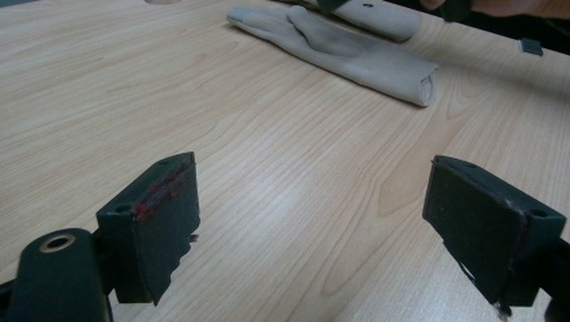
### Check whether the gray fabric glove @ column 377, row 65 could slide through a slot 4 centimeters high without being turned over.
Yes

